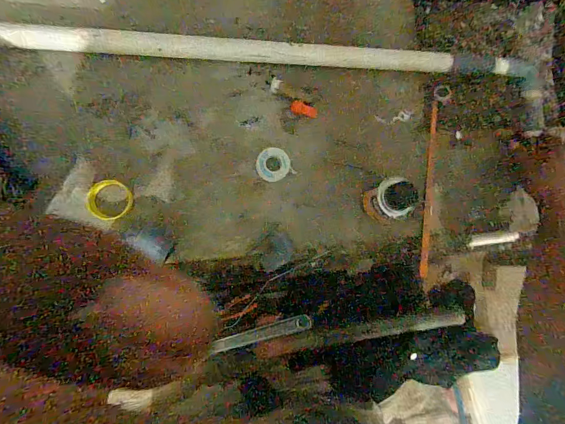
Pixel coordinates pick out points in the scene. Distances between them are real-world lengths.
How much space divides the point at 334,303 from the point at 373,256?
0.343ft

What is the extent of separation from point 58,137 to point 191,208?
0.220 m

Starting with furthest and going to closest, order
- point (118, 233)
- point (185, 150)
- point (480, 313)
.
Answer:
point (480, 313), point (185, 150), point (118, 233)

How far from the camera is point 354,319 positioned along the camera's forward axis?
1.806 ft

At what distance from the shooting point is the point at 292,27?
582mm

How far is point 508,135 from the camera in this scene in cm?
59.6

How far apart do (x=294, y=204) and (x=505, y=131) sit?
437 millimetres

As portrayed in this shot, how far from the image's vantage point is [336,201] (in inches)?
21.86

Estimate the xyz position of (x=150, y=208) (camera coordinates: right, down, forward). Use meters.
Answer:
(-0.202, -0.005, 0.515)

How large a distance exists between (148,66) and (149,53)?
1.9cm

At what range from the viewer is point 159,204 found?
51.9 centimetres

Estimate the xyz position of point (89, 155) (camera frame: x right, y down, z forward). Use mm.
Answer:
(-295, -87, 518)

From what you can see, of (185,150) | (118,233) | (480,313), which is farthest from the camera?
(480,313)

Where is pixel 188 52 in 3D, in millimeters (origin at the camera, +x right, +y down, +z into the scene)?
(-149, -255, 524)

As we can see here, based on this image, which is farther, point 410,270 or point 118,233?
point 410,270

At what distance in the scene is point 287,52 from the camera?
1.781 feet

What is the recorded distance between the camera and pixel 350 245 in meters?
0.560

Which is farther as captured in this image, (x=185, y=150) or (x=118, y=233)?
(x=185, y=150)

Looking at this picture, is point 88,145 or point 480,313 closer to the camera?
point 88,145

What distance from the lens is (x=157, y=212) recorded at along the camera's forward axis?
515 mm

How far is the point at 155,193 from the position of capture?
0.522 meters

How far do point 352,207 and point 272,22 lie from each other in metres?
0.355

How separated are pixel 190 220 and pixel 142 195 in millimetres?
80
